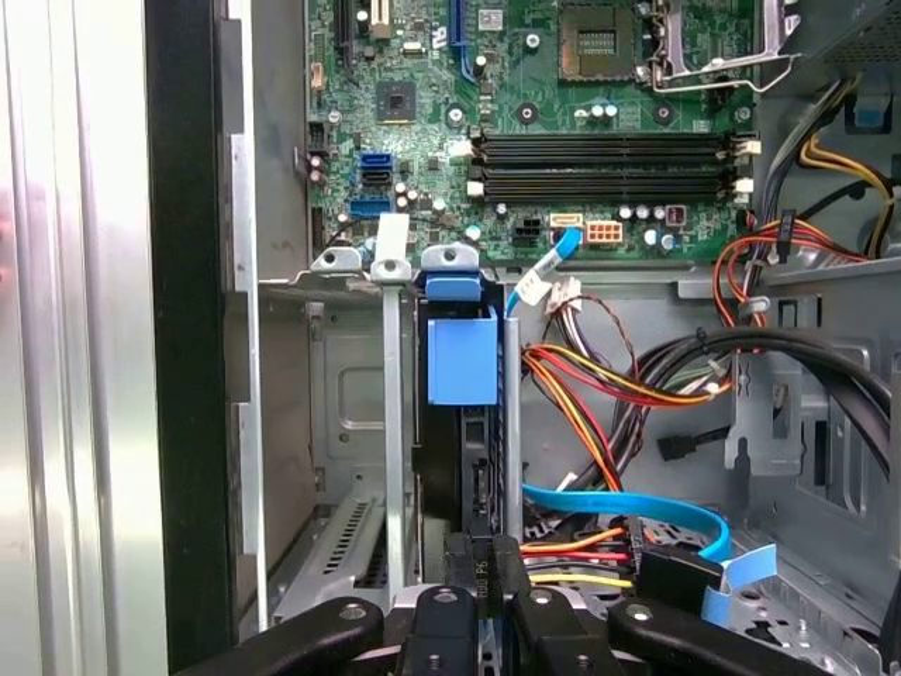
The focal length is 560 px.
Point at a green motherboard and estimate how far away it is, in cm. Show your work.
Location: (470, 102)
Opposite edges: (310, 131), (752, 131)
Size in the image = 752 − 310 = 442 px
Actual size ≈ 24.2 cm
Distance = focal length × actual size ÷ size in the image = 560 × 24.2 ÷ 442 = 30.7 cm
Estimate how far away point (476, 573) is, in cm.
13.5
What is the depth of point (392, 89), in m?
0.30
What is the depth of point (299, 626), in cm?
9.9
